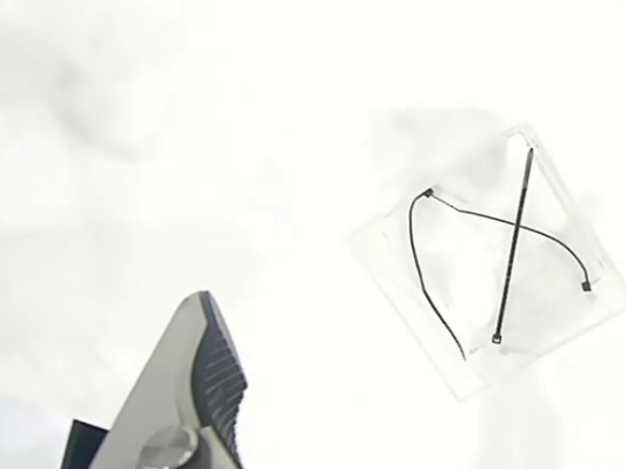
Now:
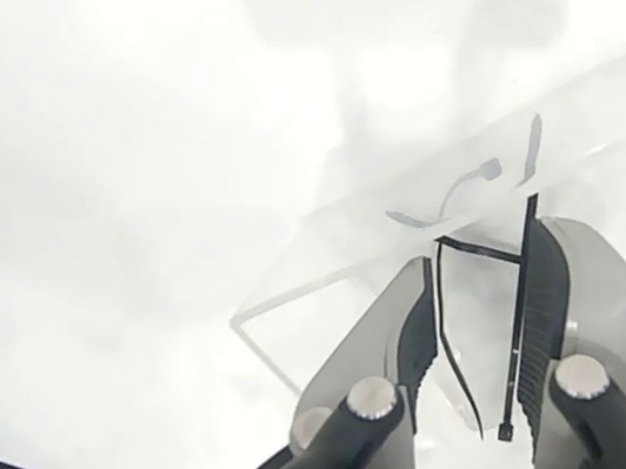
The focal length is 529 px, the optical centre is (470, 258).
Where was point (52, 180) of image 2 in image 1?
[229, 231]
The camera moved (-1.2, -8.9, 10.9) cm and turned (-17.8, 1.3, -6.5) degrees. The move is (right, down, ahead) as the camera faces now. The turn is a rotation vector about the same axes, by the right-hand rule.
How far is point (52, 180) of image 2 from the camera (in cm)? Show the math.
In image 1: (229, 231)
Lens distortion: small
With the camera's turn undone = (229, 231) rotated by (17.8, -1.3, 6.5) degrees = (210, 25)
Parallax in x = 210 - 52 = 158 px
Pixels from centre = 210 - 470 = -260 px
Depth = (focal length * move right - pixels from centre * move ahead) / parallax = (529 * (-1.2) - (-260) * 10.9) / 158 = (-634.8 - (-2834)) / 158 = 2199.2 / 158 = 13.9 cm
